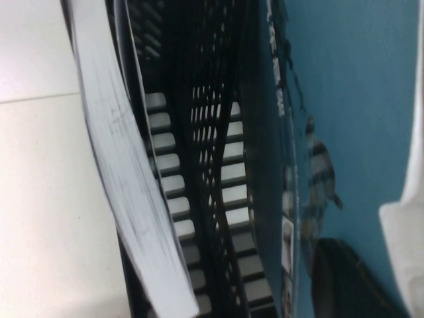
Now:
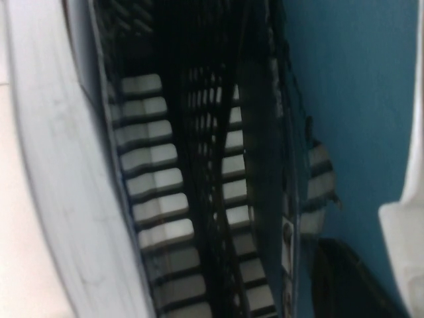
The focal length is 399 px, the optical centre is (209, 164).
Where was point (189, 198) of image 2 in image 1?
[191, 201]
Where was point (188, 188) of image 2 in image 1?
[190, 193]
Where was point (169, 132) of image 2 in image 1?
[173, 143]
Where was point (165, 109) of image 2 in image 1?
[169, 123]
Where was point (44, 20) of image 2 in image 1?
[102, 53]
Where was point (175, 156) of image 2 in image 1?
[178, 164]
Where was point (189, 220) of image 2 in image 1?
[191, 221]
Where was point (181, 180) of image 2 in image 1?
[183, 185]
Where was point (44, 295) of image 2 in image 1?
[62, 285]
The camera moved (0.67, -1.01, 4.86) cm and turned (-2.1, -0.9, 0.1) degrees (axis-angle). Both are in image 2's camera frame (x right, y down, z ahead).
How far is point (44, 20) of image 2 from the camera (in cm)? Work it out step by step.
In image 1: (102, 53)
Lens distortion: small
Without the rotation = (102, 53) rotated by (2.1, 0.9, -0.1) degrees = (107, 38)
Disparity in x = 107 - 44 = 63 px
Pixels from centre = 107 - 209 = -102 px
Depth = (focal length * move right - pixels from centre * move ahead) / disparity = (399 * 0.67 - (-102) * 4.86) / 63 = (267.33 - (-495.72)) / 63 = 763.05 / 63 = 12.1 cm
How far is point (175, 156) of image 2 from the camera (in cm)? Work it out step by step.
In image 1: (178, 164)
Lens distortion: small
Without the rotation = (178, 164) rotated by (2.1, 0.9, -0.1) degrees = (184, 149)
Disparity in x = 184 - 175 = 9 px, too small to triangulate
Estimated depth ~ 37.3 cm
